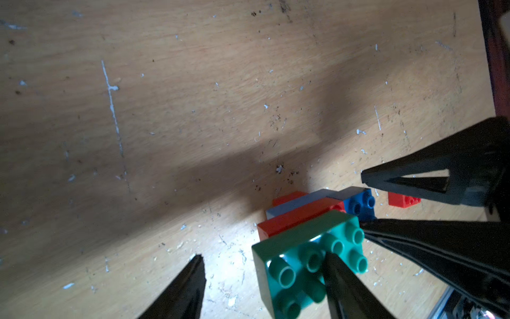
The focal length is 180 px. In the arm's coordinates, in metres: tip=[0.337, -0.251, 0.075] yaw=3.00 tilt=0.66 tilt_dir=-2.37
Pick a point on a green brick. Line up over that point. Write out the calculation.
Green brick: at (289, 255)
Where the gripper would land: (261, 262)
Offset right in the picture ≈ 0.009 m
Offset up in the picture ≈ 0.007 m
Picture right, in the arm's axes = (cos(yaw), sin(yaw)) = (cos(3.00), sin(3.00)) = (-0.990, 0.141)
Picture up, in the arm's axes = (-sin(yaw), cos(yaw)) = (-0.141, -0.990)
Move = offset right × picture right + offset up × picture up = 0.009 × (-0.990, 0.141) + 0.007 × (-0.141, -0.990) = (-0.010, -0.006) m
New position = tip + move = (0.337, -0.251) + (-0.010, -0.006) = (0.327, -0.257) m
Distance to move = √((-0.010)² + (-0.006)²) = 0.012 m
Lined up before the move (within 0.02 m)? 0.012 < 0.02, so yes
